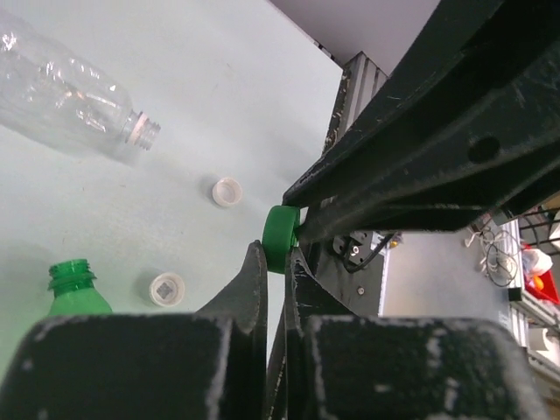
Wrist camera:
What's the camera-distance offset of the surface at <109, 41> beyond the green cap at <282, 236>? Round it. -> 22 centimetres
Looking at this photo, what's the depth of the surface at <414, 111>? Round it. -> 12 centimetres
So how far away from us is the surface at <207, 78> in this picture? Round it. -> 42 centimetres
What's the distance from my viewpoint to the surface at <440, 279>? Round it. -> 58 centimetres
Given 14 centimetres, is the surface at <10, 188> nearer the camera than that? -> no
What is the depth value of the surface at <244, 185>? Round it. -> 41 centimetres
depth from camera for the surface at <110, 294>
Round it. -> 29 centimetres
